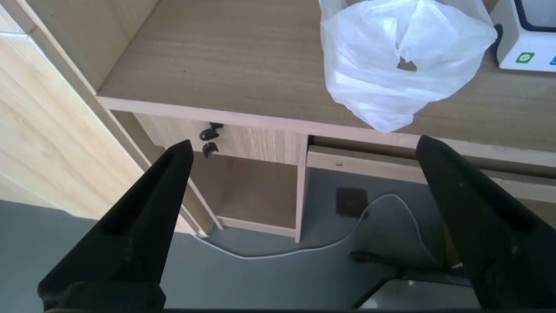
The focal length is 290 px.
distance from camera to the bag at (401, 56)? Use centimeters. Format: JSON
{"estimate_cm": 27}
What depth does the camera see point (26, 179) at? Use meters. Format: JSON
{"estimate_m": 0.71}
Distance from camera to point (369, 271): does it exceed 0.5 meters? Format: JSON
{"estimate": true}
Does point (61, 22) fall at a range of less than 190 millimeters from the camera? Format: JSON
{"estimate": false}
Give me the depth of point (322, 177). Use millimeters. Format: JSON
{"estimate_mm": 1077}
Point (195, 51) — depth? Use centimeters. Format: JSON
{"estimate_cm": 46}
